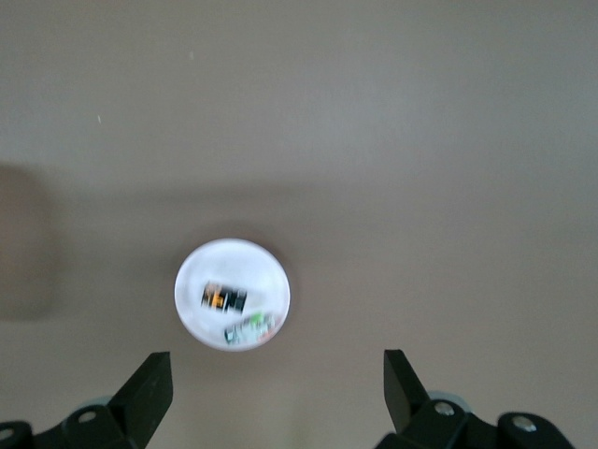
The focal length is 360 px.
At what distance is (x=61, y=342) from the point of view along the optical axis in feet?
1.99

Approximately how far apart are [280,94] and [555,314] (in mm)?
586

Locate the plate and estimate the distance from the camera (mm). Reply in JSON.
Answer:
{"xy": [191, 271], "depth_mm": 581}

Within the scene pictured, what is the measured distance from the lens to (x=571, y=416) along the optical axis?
65.3 centimetres

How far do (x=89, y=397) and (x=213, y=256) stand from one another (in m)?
0.35

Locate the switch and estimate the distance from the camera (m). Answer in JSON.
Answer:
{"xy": [222, 296], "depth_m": 0.563}

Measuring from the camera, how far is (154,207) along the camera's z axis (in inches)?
22.29

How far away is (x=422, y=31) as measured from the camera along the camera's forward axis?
1.714 feet

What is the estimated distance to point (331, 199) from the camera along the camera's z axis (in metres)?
0.57

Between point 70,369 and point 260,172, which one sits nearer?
point 260,172

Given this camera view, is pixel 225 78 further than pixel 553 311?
No

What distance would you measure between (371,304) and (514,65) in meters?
0.43

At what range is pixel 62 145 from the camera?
545 mm

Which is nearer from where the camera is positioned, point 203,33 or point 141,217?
point 203,33

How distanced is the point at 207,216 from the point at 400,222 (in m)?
0.31

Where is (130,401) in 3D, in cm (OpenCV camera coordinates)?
(-5.4, 5.6, 11.4)

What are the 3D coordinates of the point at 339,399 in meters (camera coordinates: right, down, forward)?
(0.068, 0.308, 0.639)

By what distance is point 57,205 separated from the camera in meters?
0.56

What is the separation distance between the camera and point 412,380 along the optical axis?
12.3 centimetres
